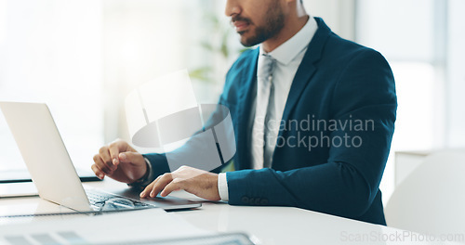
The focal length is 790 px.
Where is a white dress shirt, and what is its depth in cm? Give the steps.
Pixel: (281, 87)
Edges: (225, 200), (311, 17)
Apparent size = sqrt((311 - 225)^2 + (200 - 17)^2) = 202 px
Actual size: about 58.6 cm
Distance from the camera = focal length * actual size / apparent size = 790 * 58.6 / 202 = 229.2 cm
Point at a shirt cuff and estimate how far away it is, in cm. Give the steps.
Pixel: (222, 186)
Edges: (220, 173), (224, 200)
Apparent size = sqrt((224 - 220)^2 + (200 - 173)^2) = 27 px
Actual size: about 6.5 cm
Distance from the camera = focal length * actual size / apparent size = 790 * 6.5 / 27 = 190.2 cm
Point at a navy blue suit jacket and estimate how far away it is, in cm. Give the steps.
Pixel: (316, 101)
Edges: (259, 203), (379, 55)
Apparent size = sqrt((379 - 259)^2 + (203 - 55)^2) = 191 px
Actual size: about 48.6 cm
Distance from the camera = focal length * actual size / apparent size = 790 * 48.6 / 191 = 201.0 cm
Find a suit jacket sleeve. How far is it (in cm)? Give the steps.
Pixel: (342, 162)
Edges: (285, 205), (392, 77)
Apparent size = sqrt((392 - 285)^2 + (205 - 77)^2) = 167 px
Actual size: about 40.0 cm
Distance from the camera = focal length * actual size / apparent size = 790 * 40.0 / 167 = 189.2 cm
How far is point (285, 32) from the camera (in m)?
2.36
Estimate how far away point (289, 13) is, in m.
2.37
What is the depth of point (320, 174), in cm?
186.6
